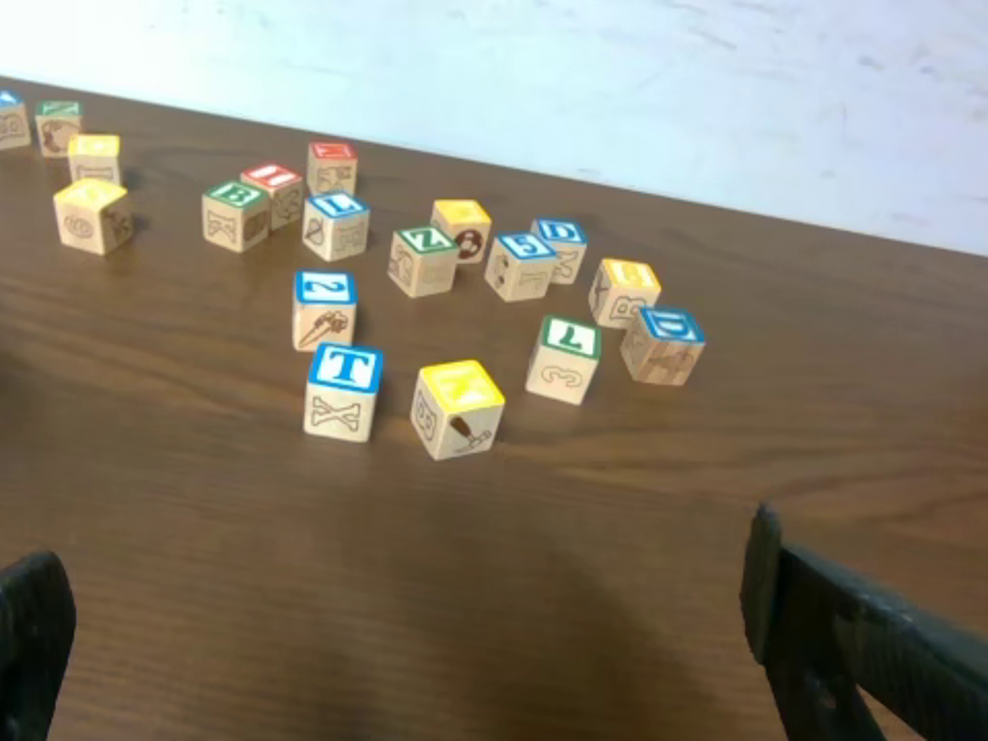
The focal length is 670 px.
If the image were rotated by four quarter turns, would the cube at column 665, row 338 sit on the left or right?
right
If this image were shown on a transparent display and viewed from its back, is the cube at column 665, row 338 to the left or right of the block at column 455, row 400?
left
